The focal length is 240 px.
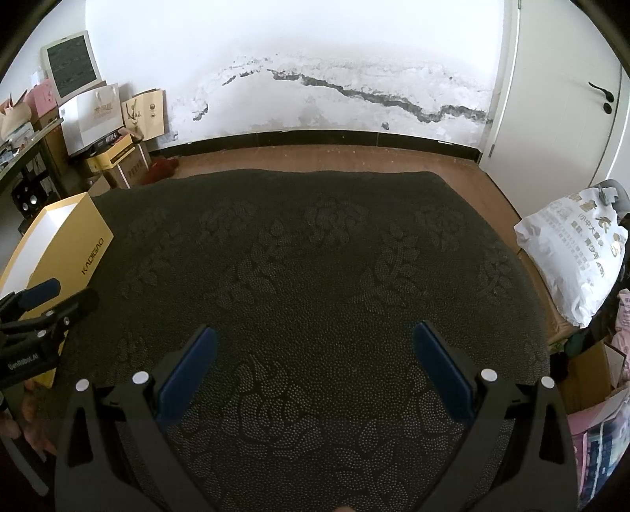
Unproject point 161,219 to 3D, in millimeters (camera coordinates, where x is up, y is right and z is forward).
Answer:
(69, -270, 355)

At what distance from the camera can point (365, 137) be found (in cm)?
142.9

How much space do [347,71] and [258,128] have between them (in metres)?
0.68

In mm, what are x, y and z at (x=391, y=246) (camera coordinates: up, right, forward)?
(16, 100, 309)

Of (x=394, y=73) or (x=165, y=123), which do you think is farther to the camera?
(x=165, y=123)

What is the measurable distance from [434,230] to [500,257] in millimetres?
121

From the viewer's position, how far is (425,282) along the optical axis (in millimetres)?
271

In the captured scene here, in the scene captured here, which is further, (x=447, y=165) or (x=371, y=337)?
(x=447, y=165)

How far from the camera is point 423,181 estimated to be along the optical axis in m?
0.42

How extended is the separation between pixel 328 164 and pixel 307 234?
44.08 inches

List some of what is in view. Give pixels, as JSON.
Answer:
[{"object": "white printed bag", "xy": [571, 256]}, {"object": "white door", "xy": [559, 79]}]

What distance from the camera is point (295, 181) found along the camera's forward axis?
406 millimetres

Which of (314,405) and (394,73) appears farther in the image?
(394,73)

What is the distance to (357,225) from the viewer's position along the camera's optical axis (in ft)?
1.09

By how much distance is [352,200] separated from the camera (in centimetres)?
37.1

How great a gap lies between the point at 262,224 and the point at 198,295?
0.444 feet

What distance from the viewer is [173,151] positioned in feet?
4.80

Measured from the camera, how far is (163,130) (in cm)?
124.6
